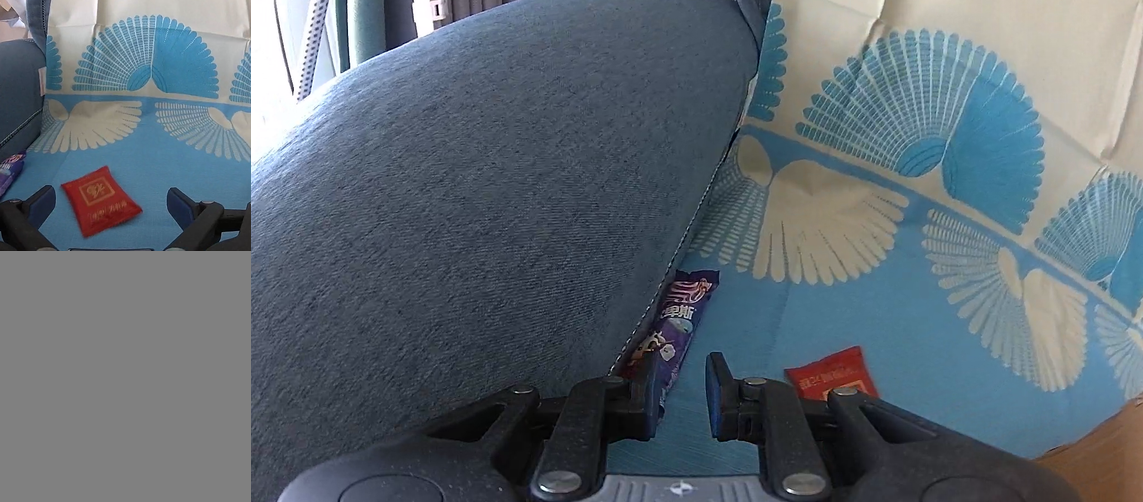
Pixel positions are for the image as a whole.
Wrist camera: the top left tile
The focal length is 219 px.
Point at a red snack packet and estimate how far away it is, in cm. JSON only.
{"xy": [102, 200], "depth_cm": 19.4}
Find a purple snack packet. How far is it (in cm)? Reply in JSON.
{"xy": [2, 179], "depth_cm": 22.0}
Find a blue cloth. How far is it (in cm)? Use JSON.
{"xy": [142, 165], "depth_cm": 26.6}
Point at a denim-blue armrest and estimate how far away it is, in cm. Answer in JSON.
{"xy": [2, 80], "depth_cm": 26.1}
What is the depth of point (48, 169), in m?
0.263
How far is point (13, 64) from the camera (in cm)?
29.2
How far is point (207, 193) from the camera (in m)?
0.213
